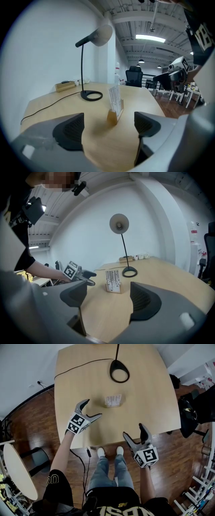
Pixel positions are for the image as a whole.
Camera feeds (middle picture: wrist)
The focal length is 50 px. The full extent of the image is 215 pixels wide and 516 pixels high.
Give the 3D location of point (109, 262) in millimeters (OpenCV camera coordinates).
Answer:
(53, 100, 1070)

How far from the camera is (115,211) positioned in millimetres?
798

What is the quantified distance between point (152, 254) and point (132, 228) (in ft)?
1.944

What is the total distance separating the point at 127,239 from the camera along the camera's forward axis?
33.49 inches

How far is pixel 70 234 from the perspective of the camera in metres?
1.359

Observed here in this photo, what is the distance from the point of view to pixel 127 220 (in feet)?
0.946

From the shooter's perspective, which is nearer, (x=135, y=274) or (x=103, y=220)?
(x=135, y=274)

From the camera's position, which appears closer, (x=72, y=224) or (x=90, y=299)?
(x=90, y=299)

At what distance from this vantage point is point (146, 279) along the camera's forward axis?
28.7 cm

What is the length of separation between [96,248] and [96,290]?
92.2 centimetres

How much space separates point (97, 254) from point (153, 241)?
1138 mm

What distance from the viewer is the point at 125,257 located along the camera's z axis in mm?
851

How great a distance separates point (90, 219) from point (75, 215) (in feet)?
2.390

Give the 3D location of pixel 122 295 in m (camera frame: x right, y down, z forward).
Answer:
(0.079, 0.201, 0.229)

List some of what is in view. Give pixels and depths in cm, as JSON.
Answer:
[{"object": "card stand", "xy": [113, 282], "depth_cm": 28.2}]

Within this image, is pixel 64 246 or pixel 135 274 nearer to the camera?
pixel 135 274

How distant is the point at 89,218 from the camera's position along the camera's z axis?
3.363 ft

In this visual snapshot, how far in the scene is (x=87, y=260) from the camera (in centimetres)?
127.9
